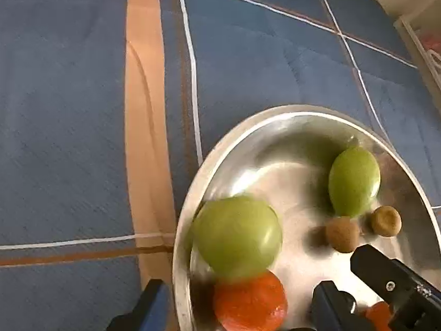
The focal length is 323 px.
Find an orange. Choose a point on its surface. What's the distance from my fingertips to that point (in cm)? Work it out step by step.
Where the fingertips would meet: at (236, 283), depth: about 13.1 cm
Orange: at (250, 311), depth: about 14.6 cm
Ahead = object depth - fingertip depth = 14.6 - 13.1 = 1.5 cm
Right of the fingertips: about 0.7 cm
Down from the fingertips: about 1.8 cm
Total distance = sqrt(ahead^2 + right^2 + down^2) = sqrt(1.5^2 + 0.7^2 + 1.8^2) = 2.4 cm
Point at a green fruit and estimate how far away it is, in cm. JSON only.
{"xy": [238, 236], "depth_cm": 13.3}
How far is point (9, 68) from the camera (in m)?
0.14
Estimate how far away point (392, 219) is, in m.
0.23
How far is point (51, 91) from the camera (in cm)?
15.5
